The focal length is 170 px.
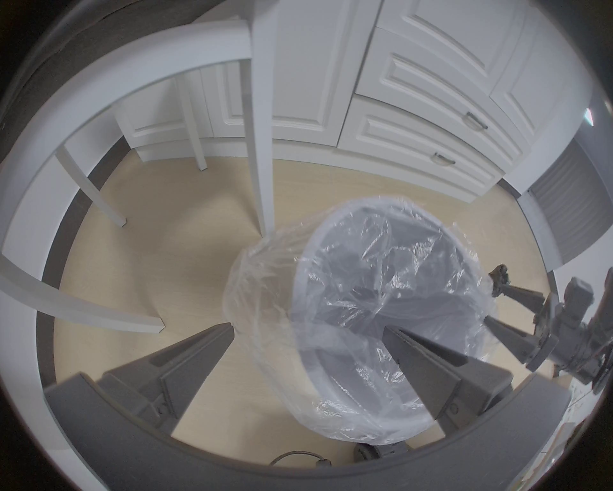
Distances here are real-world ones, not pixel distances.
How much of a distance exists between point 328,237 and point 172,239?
0.429m

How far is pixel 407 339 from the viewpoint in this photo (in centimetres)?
7.0

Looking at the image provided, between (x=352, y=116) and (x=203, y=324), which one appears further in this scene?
(x=352, y=116)

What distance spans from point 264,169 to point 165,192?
46.0cm

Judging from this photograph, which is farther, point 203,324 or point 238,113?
point 238,113

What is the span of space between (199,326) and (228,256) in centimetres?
16.9

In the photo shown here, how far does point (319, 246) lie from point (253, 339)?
0.890 ft

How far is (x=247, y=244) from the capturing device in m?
0.387

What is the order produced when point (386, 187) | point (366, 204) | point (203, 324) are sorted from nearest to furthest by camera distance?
point (366, 204) → point (203, 324) → point (386, 187)

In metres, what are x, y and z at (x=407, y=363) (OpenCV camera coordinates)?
(0.051, 0.059, 0.064)

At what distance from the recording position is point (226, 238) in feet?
1.265

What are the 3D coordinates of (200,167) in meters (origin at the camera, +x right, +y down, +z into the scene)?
(-0.357, -0.263, 0.466)

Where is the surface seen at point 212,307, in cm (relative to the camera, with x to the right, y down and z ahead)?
(-20.1, 13.1, 31.1)

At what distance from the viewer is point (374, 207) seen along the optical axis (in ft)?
0.518

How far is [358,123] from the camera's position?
40.1cm

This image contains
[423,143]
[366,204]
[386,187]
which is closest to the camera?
[366,204]

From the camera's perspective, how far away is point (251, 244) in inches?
15.31

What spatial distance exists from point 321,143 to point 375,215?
1.405ft

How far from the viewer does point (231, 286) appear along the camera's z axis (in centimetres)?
33.8

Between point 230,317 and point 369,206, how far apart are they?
12.91 inches

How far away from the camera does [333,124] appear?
0.413 m

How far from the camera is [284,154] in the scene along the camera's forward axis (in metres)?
0.523

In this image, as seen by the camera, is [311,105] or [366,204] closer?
[366,204]
